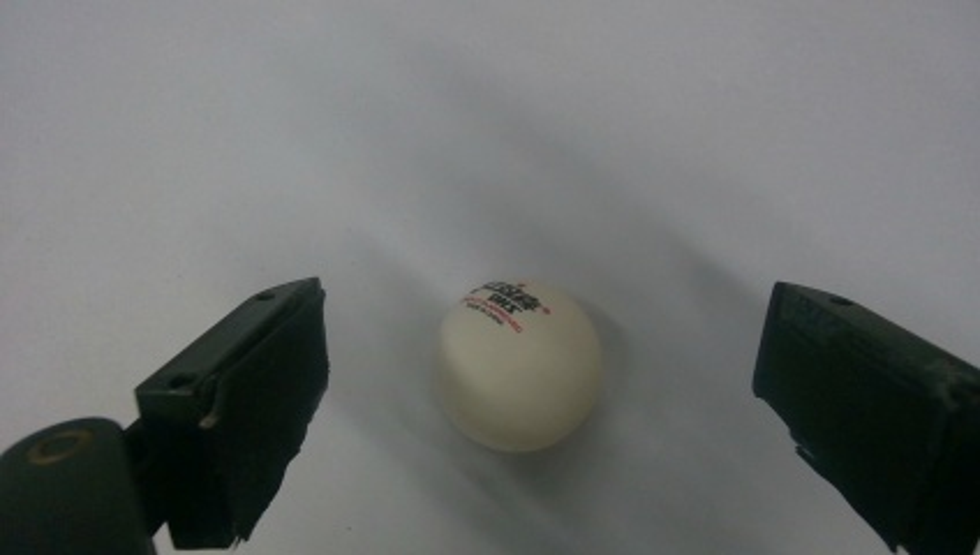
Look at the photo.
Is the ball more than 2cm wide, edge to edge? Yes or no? Yes.
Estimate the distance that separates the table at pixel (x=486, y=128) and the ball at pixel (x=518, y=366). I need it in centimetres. 8.7cm.
